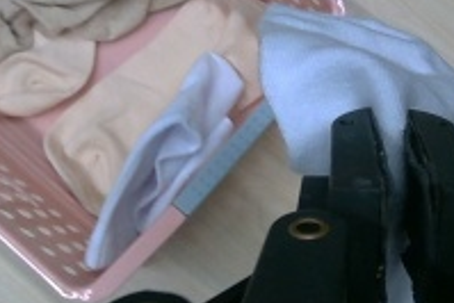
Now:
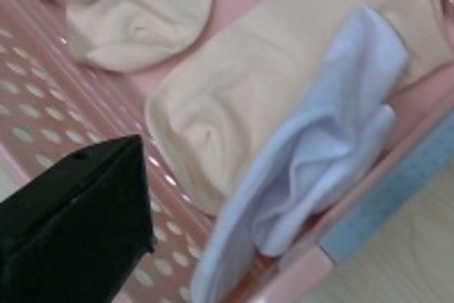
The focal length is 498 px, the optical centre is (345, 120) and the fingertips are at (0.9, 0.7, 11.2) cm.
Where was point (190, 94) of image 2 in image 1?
[80, 127]
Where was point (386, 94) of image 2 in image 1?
[228, 111]
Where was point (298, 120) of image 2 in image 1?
[157, 127]
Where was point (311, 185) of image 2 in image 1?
[174, 176]
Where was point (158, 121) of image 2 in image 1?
[55, 150]
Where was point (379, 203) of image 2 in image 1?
[212, 172]
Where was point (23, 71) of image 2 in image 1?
out of view
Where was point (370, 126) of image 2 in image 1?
[214, 132]
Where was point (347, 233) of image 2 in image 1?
[192, 194]
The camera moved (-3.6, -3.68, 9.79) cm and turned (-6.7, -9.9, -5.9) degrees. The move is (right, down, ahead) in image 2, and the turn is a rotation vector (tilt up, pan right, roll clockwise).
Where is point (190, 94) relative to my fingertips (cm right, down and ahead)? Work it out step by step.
In image 1: (80, 127)
Lens distortion: small
Corrected for the turn = (80, 127) rotated by (6.7, 9.9, 5.9) degrees = (184, 49)
Disparity in y = 49 - 94 = -45 px
Pixels from centre = 49 - 120 = -71 px
Depth = (focal length * move down - pixels from centre * move ahead) / disparity = (498 * (-3.68) - (-71) * 9.79) / (-45) = (-1832.64 - (-695.09)) / (-45) = -1137.55 / (-45) = 25.3 cm
Right of the camera = (x - centre x) * depth / focal length = (190 - 345) * 25.3 / 498 = -7.9 cm
Down from the camera = (y - centre y) * depth / focal length = (94 - 120) * 25.3 / 498 = -1.3 cm
Offset = (right, down, depth) - fingertips = (-7.9, -1.3, 25.3) - (0.9, 0.7, 11.2) = (-8.8, -2.0, 14.1) cm
Between the fingers? no
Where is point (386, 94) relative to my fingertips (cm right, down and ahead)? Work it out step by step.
In image 1: (228, 111)
Lens distortion: small
Corrected for the turn = (228, 111) rotated by (6.7, 9.9, 5.9) degrees = (320, 46)
Disparity in x = 320 - 386 = -66 px
Pixels from centre = 320 - 345 = -25 px
Depth = (focal length * move right - pixels from centre * move ahead) / disparity = (498 * (-3.6) - (-25) * 9.79) / (-66) = (-1792.8 - (-244.75)) / (-66) = -1548.05 / (-66) = 23.5 cm
Right of the camera = (x - centre x) * depth / focal length = (386 - 345) * 23.5 / 498 = 1.9 cm
Down from the camera = (y - centre y) * depth / focal length = (94 - 120) * 23.5 / 498 = -1.2 cm
Offset = (right, down, depth) - fingertips = (1.9, -1.2, 23.5) - (0.9, 0.7, 11.2) = (1.0, -1.9, 12.3) cm
Between the fingers? no
